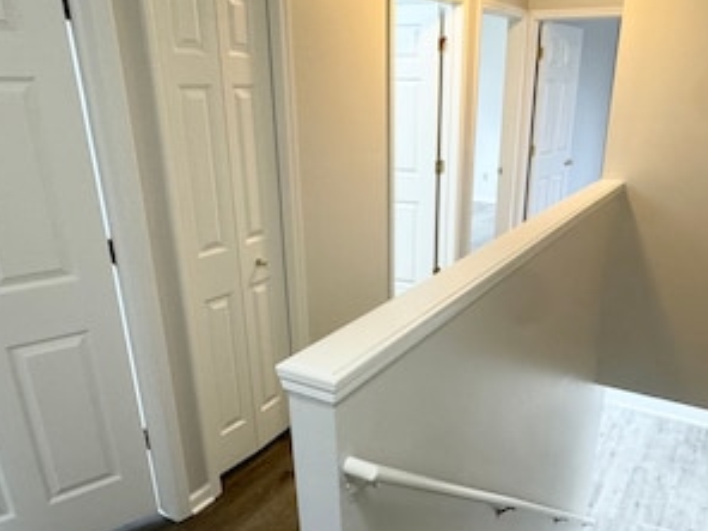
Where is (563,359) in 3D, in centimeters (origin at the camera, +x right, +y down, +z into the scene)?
(94, 43, 263)

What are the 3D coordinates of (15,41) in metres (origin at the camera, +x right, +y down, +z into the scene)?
(-0.86, -0.56, 1.78)

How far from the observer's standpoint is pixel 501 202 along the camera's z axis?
15.1 ft

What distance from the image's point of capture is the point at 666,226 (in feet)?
10.0

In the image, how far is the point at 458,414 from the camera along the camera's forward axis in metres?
1.63

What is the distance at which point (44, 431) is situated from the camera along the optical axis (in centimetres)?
197

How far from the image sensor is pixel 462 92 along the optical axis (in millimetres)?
3715

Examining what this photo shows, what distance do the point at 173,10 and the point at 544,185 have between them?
11.9 feet

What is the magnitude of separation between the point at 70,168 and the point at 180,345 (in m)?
0.65

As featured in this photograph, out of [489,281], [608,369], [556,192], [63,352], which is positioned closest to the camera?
[489,281]

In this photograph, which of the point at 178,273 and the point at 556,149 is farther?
the point at 556,149

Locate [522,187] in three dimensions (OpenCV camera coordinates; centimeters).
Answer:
(130, -56, 469)

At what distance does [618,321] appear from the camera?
10.8ft

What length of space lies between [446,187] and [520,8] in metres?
1.27

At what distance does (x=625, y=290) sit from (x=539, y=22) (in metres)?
2.06

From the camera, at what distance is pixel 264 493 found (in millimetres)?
2375

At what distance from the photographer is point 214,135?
2.25m

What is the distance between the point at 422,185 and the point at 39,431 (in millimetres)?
2652

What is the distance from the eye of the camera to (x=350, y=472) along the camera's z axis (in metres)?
1.14

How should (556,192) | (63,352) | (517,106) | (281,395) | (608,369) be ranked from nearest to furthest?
(63,352)
(281,395)
(608,369)
(517,106)
(556,192)

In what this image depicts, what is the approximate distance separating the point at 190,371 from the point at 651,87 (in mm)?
2491

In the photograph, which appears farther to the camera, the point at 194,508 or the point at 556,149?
the point at 556,149

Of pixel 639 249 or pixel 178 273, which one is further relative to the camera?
pixel 639 249
